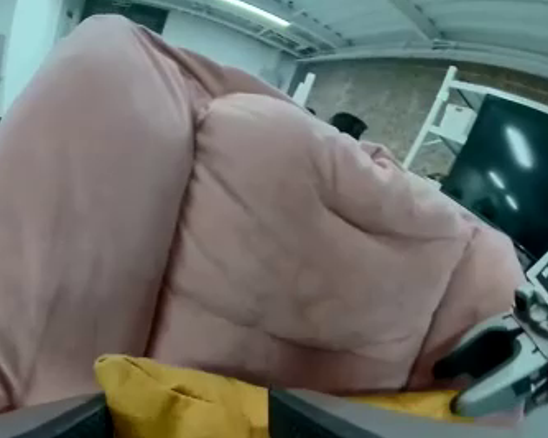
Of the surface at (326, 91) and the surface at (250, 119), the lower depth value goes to the surface at (250, 119).
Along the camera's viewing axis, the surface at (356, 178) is 22.7 centimeters out.
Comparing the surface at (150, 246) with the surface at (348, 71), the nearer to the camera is the surface at (150, 246).
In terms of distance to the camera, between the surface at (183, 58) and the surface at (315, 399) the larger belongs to the surface at (183, 58).
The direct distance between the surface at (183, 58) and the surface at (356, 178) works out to 18.2 centimeters.
